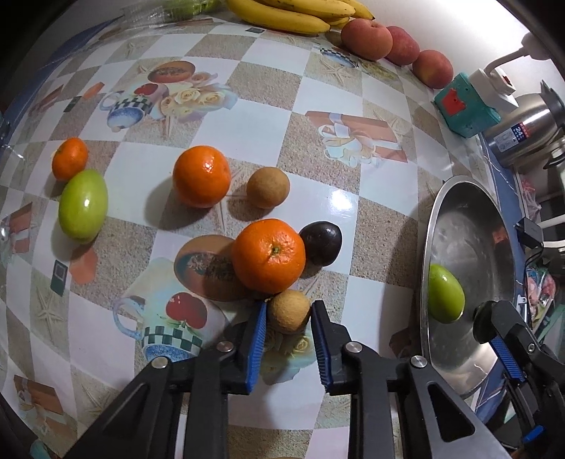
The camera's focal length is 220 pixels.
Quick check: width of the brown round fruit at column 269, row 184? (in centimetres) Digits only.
2.6
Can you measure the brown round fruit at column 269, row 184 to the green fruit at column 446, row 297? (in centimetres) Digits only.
15.2
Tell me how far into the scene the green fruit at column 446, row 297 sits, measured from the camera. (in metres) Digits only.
0.130
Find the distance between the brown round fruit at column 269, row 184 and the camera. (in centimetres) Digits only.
12.1
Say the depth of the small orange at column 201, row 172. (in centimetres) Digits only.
10.2
